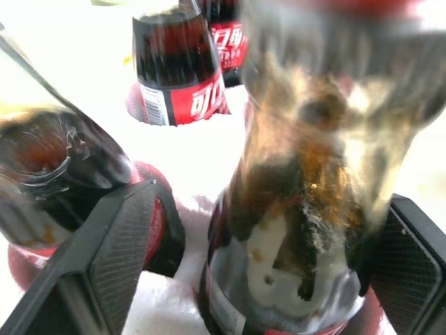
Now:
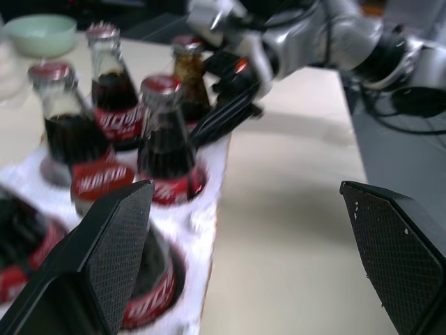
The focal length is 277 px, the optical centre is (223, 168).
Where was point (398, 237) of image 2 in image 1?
on the gripper
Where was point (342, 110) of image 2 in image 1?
out of view
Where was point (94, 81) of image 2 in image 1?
out of view
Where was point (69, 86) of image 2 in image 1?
out of view
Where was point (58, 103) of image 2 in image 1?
out of view
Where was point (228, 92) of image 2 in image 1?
out of view
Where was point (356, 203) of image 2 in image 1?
on the gripper
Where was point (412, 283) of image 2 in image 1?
on the gripper
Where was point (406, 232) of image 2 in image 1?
on the gripper
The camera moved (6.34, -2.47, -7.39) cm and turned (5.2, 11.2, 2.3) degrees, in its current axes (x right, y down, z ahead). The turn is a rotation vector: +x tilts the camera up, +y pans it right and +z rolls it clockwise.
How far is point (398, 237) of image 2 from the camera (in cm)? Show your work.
In image 1: it moves with the camera, so can't triangulate
Depth by eye ≈ 6.9 cm
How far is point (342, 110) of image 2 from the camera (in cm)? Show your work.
In image 1: out of view, so can't triangulate
Depth by eye ≈ 54.2 cm
